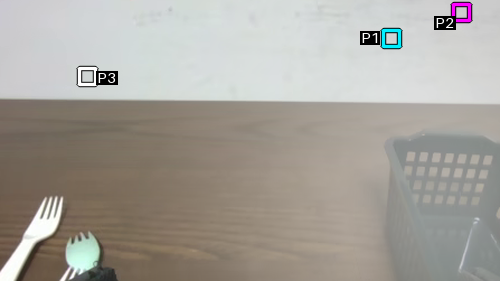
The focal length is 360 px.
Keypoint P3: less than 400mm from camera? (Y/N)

N

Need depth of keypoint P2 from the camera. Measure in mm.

533mm

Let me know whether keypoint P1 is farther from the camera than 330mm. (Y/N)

Y

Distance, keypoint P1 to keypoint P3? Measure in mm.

495mm

